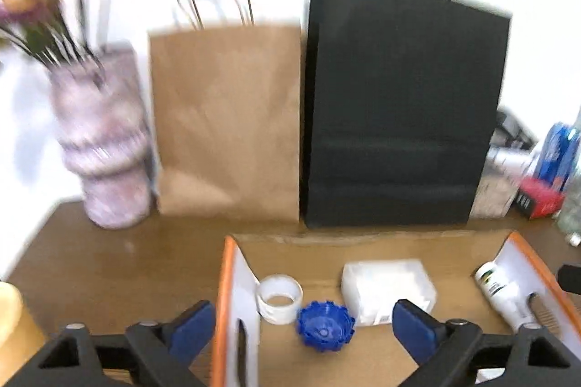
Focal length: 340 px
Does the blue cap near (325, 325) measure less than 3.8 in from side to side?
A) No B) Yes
B)
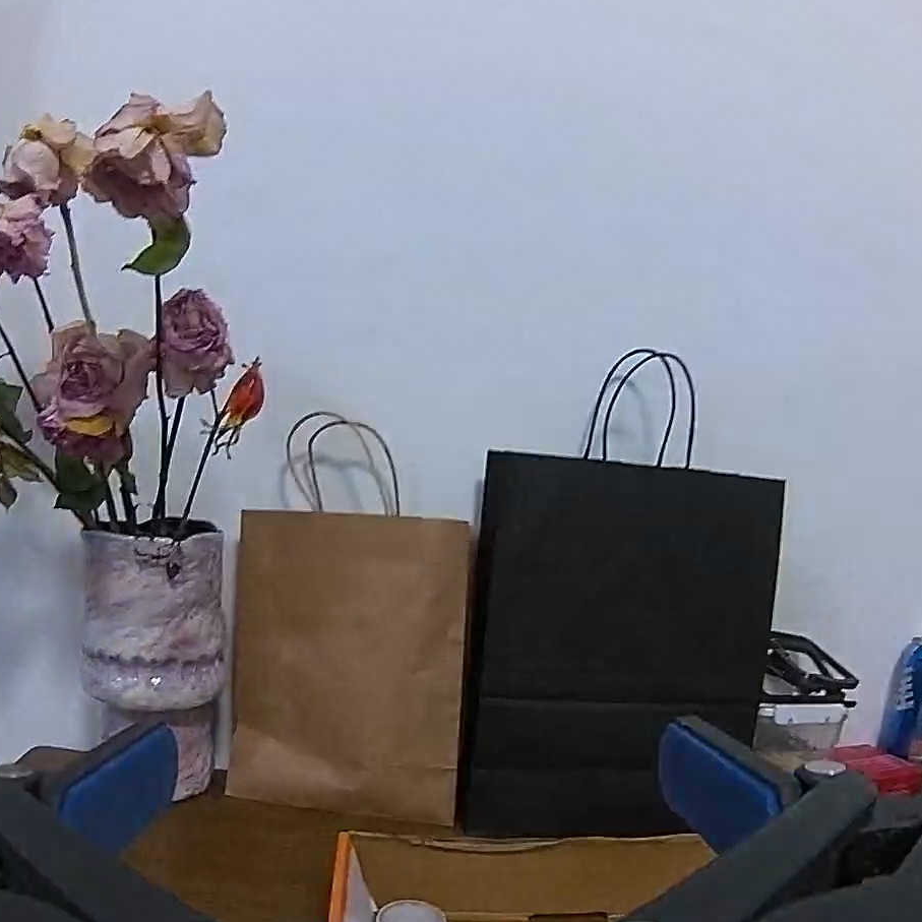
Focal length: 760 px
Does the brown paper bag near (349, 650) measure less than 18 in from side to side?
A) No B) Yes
B)
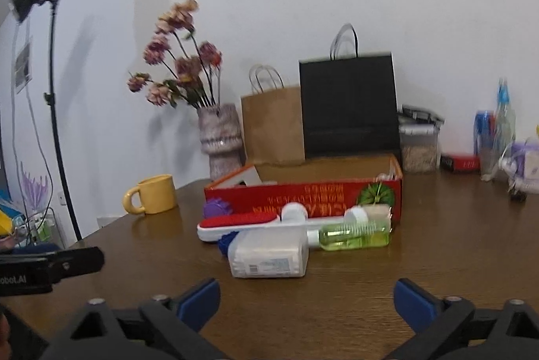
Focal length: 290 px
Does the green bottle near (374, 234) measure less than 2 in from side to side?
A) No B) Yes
B)
